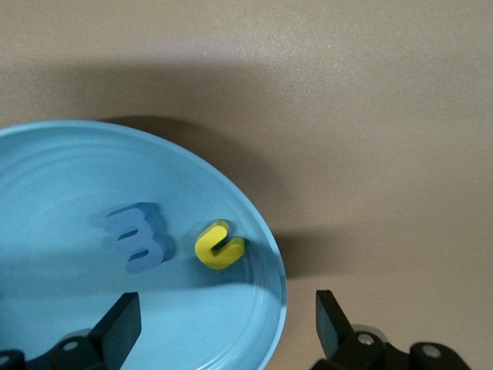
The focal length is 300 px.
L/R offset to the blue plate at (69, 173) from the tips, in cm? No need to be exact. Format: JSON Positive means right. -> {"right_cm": -8}
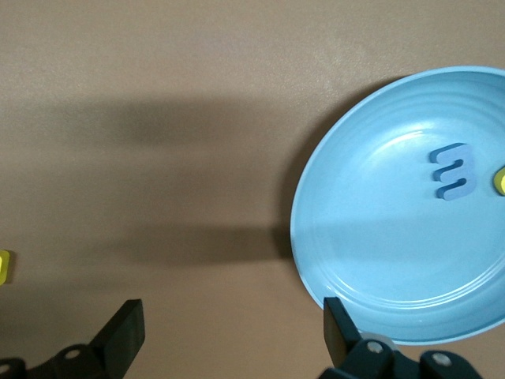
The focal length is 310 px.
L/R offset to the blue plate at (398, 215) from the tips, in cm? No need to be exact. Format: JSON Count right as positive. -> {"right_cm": 12}
